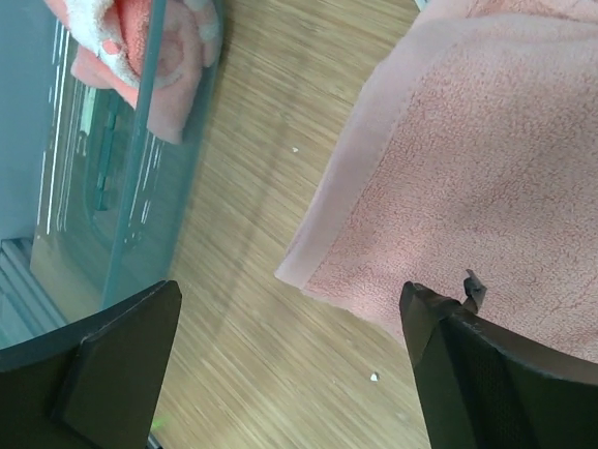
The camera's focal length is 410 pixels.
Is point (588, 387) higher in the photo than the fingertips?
no
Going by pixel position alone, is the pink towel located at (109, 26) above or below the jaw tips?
above
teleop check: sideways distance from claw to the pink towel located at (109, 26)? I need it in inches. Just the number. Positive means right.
-3.9
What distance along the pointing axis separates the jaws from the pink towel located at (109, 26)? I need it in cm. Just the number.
14.9
